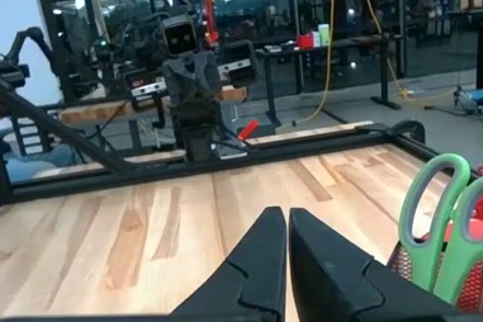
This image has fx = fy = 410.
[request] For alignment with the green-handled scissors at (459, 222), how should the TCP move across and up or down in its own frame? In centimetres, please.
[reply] 11.6 cm right and 7.4 cm down
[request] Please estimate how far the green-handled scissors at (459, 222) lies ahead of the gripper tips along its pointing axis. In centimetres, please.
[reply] 12.8 cm
